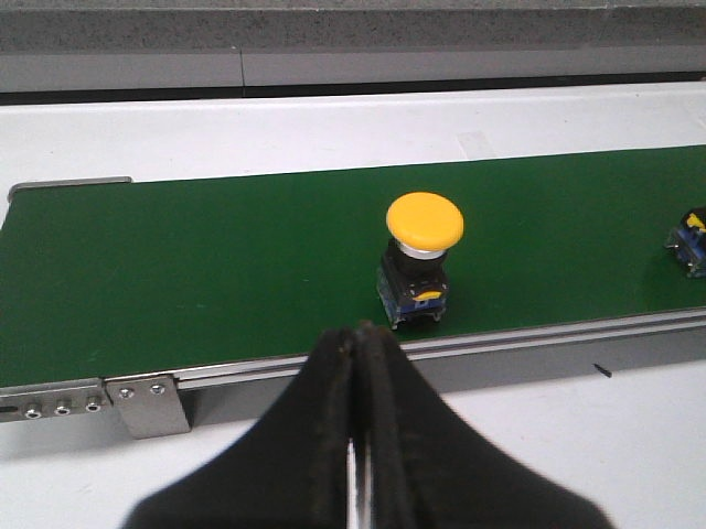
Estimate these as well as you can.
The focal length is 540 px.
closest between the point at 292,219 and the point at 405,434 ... point at 405,434
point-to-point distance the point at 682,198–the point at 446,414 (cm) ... 39.6
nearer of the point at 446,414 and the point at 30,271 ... point at 446,414
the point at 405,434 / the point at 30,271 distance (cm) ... 31.5
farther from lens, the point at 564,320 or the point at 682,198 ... point at 682,198
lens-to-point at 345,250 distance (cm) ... 34.8
